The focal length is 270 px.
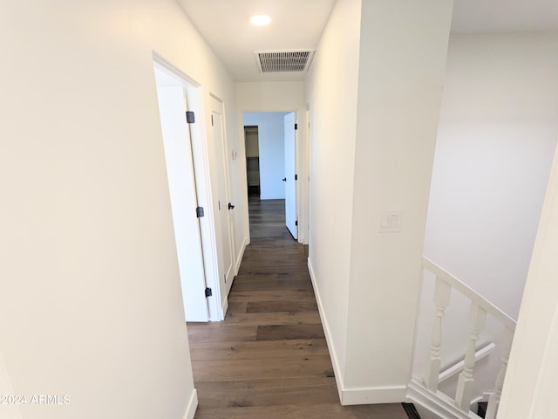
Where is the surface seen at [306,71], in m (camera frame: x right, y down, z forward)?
(0.33, -1.67, 3.25)

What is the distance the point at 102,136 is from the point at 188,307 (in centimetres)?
199

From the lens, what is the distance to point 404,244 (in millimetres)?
1431

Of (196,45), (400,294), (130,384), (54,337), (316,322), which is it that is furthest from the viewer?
(316,322)

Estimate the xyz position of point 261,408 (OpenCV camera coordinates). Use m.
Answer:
(-0.11, 1.24, 1.68)

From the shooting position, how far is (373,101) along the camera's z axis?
125 cm

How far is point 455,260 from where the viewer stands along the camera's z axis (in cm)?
255

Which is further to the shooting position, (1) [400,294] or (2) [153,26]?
(1) [400,294]

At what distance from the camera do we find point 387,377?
5.46 feet

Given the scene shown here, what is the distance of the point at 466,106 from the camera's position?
7.45 feet

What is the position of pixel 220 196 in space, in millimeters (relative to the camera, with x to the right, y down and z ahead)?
(-589, -126, 2693)

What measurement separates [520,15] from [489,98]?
579 mm

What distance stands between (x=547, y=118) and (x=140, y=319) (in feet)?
10.7

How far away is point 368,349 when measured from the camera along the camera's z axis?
5.29 ft

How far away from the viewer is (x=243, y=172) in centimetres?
414

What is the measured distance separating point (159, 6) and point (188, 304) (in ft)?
7.15

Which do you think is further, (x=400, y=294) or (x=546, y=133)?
(x=546, y=133)

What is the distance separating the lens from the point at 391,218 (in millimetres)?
1392

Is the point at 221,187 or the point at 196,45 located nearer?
the point at 196,45

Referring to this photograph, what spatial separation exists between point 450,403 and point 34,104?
7.99 ft

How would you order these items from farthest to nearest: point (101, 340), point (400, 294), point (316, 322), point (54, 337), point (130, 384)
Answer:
point (316, 322), point (400, 294), point (130, 384), point (101, 340), point (54, 337)

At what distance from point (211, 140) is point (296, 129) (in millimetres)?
1973

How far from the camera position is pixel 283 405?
1.69m
